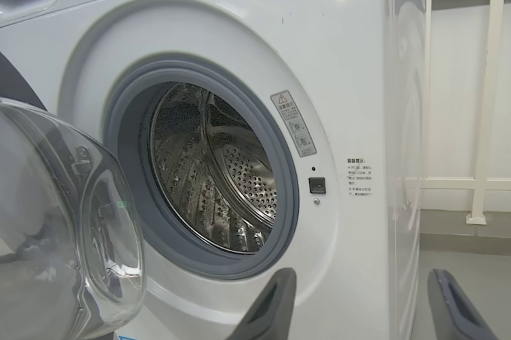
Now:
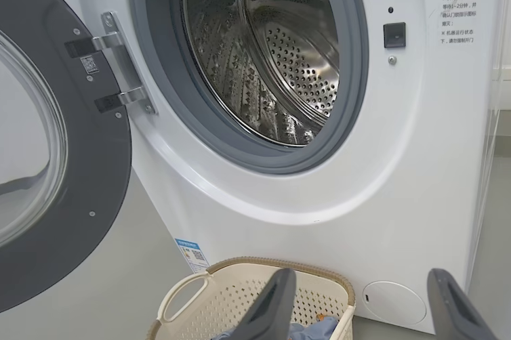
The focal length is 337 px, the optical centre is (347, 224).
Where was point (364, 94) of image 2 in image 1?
[297, 222]
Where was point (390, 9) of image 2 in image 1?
[313, 168]
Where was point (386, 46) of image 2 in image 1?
[311, 192]
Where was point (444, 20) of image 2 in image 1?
[350, 181]
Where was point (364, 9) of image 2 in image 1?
[294, 166]
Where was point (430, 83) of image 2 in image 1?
[344, 220]
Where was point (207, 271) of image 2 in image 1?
out of view
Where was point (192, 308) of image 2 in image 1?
out of view
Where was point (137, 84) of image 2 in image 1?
[103, 199]
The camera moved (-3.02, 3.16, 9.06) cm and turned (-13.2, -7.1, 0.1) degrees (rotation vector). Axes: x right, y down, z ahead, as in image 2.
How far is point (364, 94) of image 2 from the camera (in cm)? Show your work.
In image 1: (297, 222)
Lens distortion: small
With the camera's turn undone = (297, 222) rotated by (13.2, 7.1, -0.1) degrees = (338, 143)
Parallax in y = 143 - 94 = 49 px
Pixels from centre = 143 - 224 = -81 px
Depth = (focal length * move down - pixels from centre * move ahead) / parallax = (337 * 3.16 - (-81) * 9.06) / 49 = (1064.92 - (-733.86)) / 49 = 1798.78 / 49 = 36.7 cm
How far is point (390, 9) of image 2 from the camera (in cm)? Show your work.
In image 1: (313, 168)
Lens distortion: small
With the camera's turn undone = (313, 168) rotated by (13.2, 7.1, -0.1) degrees = (354, 84)
Parallax in y = 84 - 9 = 75 px
Pixels from centre = 84 - 224 = -140 px
Depth = (focal length * move down - pixels from centre * move ahead) / parallax = (337 * 3.16 - (-140) * 9.06) / 75 = (1064.92 - (-1268.4)) / 75 = 2333.32 / 75 = 31.1 cm
